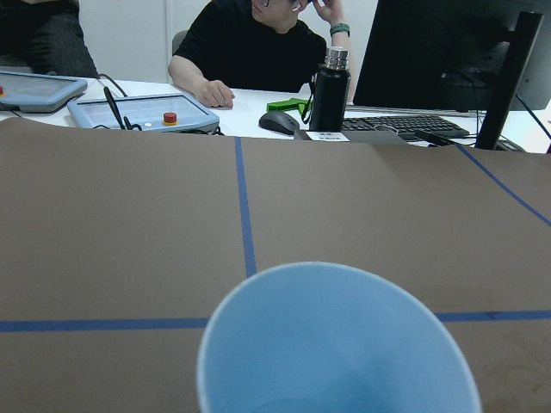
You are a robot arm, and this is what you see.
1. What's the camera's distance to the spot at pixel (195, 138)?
Roughly 61.8 cm.
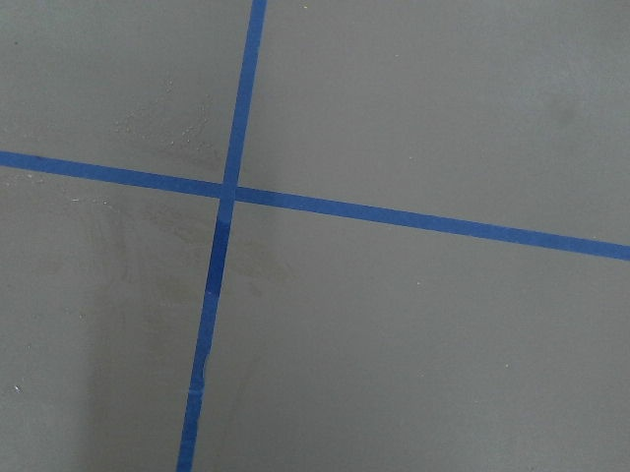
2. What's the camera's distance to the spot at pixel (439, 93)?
Roughly 31.5 cm.
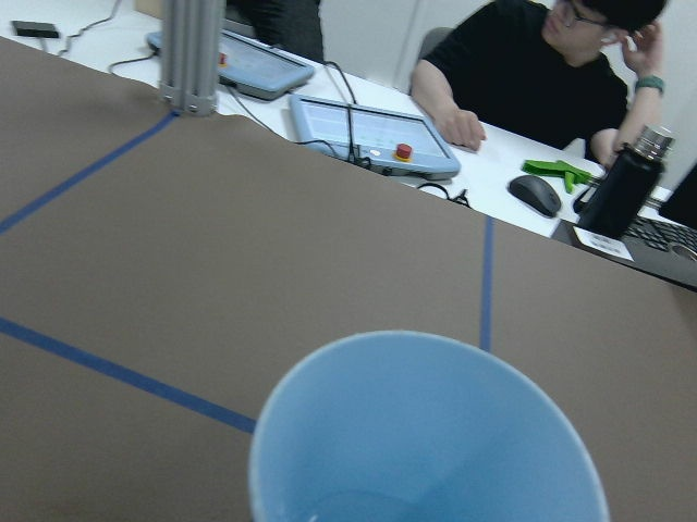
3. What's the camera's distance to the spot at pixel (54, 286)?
Roughly 42.6 cm.
